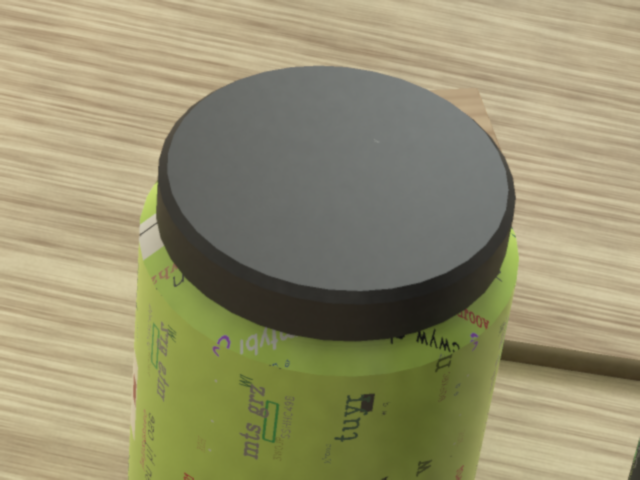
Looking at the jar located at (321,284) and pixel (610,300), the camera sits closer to the jar located at (321,284).
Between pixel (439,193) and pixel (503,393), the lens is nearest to pixel (439,193).
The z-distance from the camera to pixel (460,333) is 0.47 meters.
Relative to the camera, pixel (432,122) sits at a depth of 0.49 meters.
